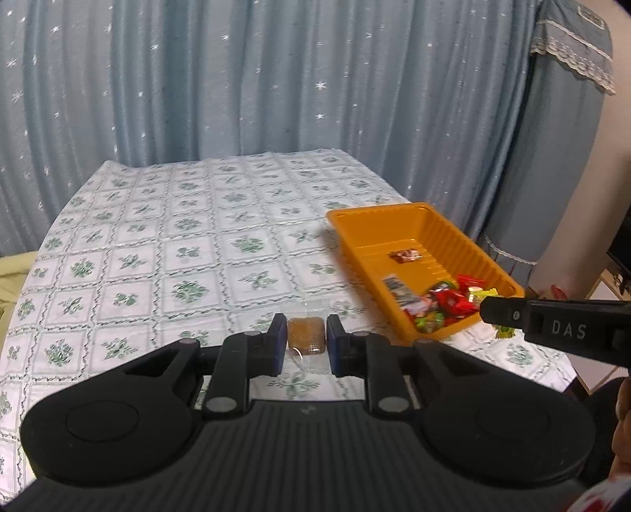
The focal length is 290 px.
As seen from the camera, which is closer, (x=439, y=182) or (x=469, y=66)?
(x=469, y=66)

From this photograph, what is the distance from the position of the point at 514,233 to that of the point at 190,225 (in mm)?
1384

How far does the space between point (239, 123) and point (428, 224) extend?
2.042 feet

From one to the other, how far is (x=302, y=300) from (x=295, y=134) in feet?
2.299

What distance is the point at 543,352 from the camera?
0.323 m

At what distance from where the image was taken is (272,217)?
570 millimetres

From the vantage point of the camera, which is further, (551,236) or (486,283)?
(551,236)

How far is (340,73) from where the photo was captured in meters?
0.804

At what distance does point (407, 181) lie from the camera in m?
1.113

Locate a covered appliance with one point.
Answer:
(564,138)

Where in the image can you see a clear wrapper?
[307, 336]

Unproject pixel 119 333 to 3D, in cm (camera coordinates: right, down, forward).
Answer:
(-24.9, 11.2, 32.2)

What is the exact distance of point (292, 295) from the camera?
0.415 m

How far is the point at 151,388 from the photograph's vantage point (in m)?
0.061

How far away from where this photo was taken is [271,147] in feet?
3.080

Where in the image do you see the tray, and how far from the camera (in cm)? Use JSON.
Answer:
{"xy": [445, 226], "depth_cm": 48.4}

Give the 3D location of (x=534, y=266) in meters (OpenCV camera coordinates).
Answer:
(1.209, 0.094, 1.228)

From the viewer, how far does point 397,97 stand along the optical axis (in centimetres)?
97.3

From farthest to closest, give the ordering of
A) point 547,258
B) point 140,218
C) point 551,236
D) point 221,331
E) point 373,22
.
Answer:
point 547,258, point 551,236, point 373,22, point 140,218, point 221,331

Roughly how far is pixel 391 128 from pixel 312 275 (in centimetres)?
85.2
